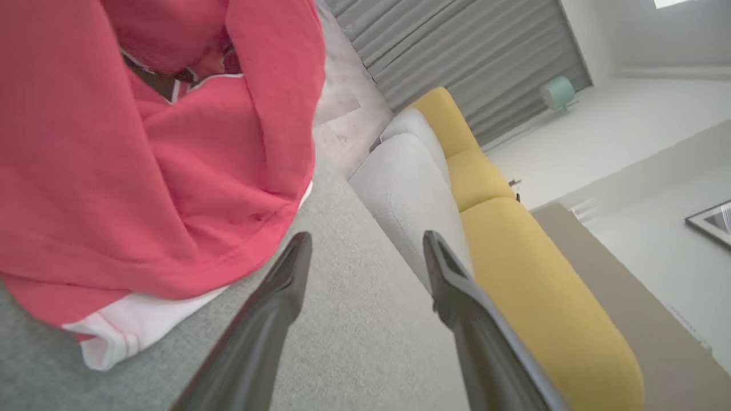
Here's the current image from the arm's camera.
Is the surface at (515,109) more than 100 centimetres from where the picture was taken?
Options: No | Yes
Yes
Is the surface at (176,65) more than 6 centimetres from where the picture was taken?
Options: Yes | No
Yes
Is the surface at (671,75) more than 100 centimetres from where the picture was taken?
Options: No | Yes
Yes
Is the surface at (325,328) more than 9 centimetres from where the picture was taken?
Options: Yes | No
Yes
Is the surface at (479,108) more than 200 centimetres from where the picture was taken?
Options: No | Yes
Yes
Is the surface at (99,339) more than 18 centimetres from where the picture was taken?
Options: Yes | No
No
